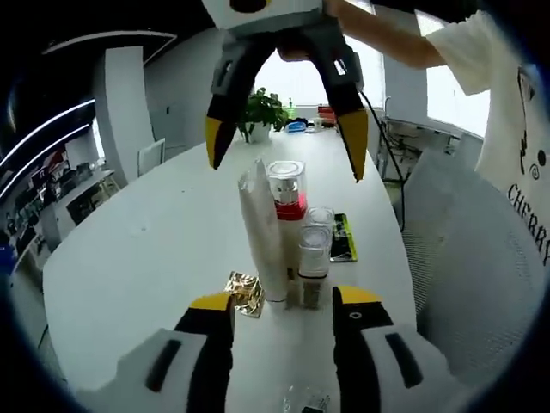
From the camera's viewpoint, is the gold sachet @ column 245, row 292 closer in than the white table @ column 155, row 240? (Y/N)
Y
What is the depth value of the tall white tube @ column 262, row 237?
13.0 centimetres
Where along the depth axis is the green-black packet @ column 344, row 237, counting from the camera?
30.8 centimetres
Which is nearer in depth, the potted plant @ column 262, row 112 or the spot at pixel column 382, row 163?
the potted plant @ column 262, row 112
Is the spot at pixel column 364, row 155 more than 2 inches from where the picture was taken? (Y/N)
Y
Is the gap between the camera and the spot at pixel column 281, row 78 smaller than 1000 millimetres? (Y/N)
N
